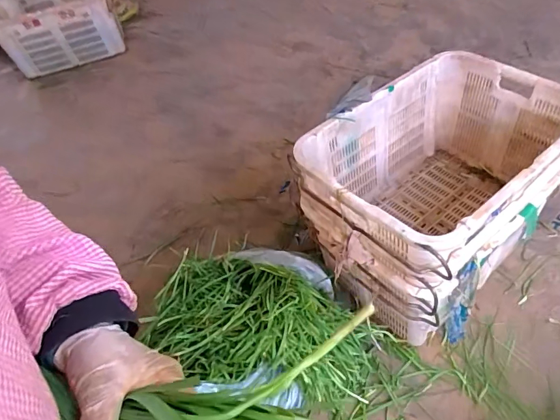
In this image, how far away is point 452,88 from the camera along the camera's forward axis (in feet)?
4.243

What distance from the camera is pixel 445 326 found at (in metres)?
1.204

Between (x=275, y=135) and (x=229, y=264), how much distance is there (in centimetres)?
84.6

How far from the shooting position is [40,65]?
236.3cm

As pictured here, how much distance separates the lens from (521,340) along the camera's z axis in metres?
1.155

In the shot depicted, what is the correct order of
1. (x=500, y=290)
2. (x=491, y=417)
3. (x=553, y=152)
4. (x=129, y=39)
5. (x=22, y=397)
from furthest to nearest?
1. (x=129, y=39)
2. (x=500, y=290)
3. (x=491, y=417)
4. (x=553, y=152)
5. (x=22, y=397)

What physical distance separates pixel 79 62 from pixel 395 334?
7.250 ft

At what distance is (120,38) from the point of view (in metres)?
2.475

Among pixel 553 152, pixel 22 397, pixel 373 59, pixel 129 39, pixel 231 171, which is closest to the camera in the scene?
pixel 22 397

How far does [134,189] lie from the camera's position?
72.33 inches

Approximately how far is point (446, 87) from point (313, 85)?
0.897 m

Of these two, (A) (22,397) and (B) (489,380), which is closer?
(A) (22,397)

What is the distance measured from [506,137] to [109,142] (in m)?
1.717

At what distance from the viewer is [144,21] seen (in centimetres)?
263.2

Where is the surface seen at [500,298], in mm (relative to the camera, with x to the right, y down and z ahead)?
(674, 270, 1260)

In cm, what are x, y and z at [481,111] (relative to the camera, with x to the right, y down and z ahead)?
(62.3, -30.4, 127.8)

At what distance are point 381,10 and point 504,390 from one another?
6.784 ft

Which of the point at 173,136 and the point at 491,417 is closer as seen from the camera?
the point at 491,417

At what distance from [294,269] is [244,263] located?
5.91 inches

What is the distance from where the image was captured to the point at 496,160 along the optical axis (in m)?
1.308

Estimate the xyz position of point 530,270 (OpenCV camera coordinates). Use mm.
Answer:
(790, 192, 1289)

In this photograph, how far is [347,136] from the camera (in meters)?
1.138

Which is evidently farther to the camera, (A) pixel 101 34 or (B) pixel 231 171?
(A) pixel 101 34
